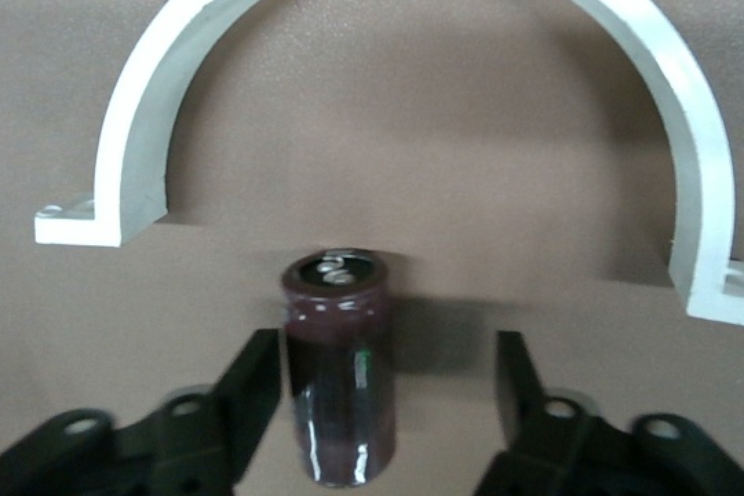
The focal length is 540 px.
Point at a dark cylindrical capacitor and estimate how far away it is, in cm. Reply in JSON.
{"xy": [338, 327], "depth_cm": 13.4}
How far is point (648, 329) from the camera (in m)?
0.160
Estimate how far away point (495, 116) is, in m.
0.148
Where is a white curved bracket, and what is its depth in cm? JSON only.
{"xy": [724, 290], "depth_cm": 13.0}
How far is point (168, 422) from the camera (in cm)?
10.8
